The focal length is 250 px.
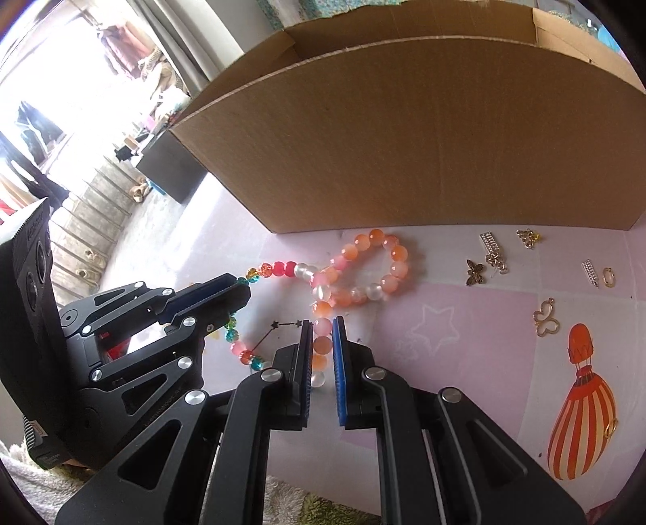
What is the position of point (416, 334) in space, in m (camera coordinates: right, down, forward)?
(0.051, 0.035, 0.121)

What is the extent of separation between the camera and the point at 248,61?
0.145 metres

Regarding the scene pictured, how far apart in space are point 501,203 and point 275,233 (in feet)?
0.520

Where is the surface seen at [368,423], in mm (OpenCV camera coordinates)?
(14, 47, 63)

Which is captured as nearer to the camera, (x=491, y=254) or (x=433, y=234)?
(x=491, y=254)

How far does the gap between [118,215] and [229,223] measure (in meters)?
2.325

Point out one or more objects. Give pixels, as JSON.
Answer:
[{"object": "oval ring", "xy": [609, 278]}]

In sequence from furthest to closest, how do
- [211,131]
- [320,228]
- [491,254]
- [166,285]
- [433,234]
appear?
[166,285] > [320,228] > [433,234] > [491,254] > [211,131]

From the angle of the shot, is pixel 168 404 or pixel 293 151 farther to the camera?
pixel 293 151

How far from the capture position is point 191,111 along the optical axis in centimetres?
10.6

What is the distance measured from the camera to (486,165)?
0.086 metres

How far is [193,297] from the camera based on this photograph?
0.451 ft

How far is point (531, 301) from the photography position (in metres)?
0.099

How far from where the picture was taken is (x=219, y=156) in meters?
0.114

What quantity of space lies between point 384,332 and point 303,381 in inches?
2.59

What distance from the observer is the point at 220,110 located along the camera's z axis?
84mm

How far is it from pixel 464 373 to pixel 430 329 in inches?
1.22

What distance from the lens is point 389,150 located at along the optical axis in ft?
0.310
